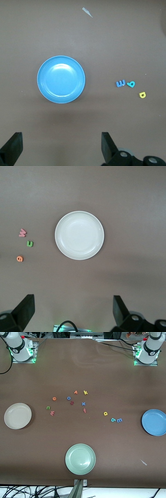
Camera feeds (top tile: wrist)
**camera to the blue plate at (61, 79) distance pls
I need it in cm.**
~56.6 centimetres

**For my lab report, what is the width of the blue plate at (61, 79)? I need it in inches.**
~7.8 inches

